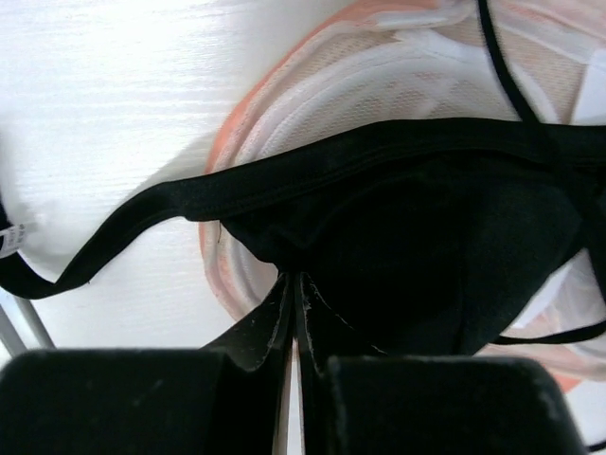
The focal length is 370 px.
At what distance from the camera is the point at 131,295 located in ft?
0.650

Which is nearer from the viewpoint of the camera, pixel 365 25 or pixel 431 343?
pixel 365 25

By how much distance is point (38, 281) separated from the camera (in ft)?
0.592

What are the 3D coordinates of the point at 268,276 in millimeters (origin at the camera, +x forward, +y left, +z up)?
(182, 17, -22)

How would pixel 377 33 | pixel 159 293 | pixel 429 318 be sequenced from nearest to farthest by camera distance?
pixel 377 33
pixel 429 318
pixel 159 293

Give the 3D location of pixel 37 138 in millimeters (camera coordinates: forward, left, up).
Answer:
(157, 113, 39)

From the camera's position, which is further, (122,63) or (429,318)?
(429,318)

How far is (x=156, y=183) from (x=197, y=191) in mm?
29

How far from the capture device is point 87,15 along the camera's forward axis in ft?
0.450

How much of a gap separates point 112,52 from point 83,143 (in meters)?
0.041

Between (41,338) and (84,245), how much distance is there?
7.7 centimetres

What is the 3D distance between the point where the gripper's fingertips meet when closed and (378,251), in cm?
4.2

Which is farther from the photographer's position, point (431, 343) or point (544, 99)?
point (431, 343)

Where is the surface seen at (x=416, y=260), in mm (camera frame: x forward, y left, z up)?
(167, -51, -13)

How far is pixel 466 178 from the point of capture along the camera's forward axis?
155 millimetres

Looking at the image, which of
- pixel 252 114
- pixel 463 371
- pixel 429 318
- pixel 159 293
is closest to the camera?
pixel 463 371

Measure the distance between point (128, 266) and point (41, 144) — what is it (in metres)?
0.068

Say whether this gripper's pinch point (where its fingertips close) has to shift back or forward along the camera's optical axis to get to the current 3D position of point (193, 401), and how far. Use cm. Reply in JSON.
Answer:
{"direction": "back", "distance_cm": 11.8}

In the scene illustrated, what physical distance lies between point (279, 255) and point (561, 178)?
124 millimetres

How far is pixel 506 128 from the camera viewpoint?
151 mm

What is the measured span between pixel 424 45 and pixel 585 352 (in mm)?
204

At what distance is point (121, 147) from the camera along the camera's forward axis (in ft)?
0.528

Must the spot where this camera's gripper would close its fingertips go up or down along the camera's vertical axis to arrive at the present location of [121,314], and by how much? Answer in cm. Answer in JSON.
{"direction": "down", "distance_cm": 2.6}

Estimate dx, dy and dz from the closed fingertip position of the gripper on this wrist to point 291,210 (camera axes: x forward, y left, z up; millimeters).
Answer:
(8, 1, 28)

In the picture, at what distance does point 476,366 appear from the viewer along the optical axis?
34mm

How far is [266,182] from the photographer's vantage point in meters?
0.151

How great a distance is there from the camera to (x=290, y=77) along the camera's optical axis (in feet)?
0.484
